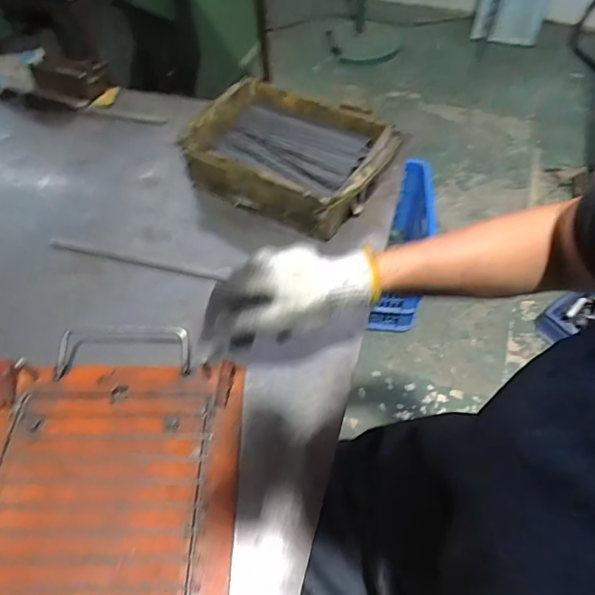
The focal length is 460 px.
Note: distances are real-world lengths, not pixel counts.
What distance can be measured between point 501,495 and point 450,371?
1037mm

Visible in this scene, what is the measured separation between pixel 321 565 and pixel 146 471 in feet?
0.81

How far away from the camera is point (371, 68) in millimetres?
2249

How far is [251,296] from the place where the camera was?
371 mm

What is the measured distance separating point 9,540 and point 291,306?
30.5 cm

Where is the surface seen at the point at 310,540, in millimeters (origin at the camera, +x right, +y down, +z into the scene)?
(12, 211, 399)

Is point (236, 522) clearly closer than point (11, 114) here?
Yes

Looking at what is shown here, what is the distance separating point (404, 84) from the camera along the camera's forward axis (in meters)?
2.05

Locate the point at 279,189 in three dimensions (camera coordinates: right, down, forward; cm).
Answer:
(-2.2, -13.0, 55.1)

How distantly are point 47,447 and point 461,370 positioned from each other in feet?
3.53

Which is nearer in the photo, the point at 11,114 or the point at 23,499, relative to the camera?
the point at 23,499

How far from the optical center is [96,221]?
610 millimetres

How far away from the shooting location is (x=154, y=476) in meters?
0.41

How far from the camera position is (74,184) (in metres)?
0.66

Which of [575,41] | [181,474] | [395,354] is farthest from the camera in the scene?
[575,41]

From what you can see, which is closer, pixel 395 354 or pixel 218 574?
pixel 218 574

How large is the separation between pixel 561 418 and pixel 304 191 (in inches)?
14.76

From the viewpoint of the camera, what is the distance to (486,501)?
274mm

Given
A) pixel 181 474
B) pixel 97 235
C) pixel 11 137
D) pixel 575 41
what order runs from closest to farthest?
pixel 181 474, pixel 97 235, pixel 11 137, pixel 575 41

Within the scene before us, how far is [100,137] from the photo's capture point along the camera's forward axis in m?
0.74

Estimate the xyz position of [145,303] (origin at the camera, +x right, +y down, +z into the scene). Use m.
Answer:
(-0.182, 0.007, 0.547)

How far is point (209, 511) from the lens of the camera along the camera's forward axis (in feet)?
1.30

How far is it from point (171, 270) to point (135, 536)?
293 mm
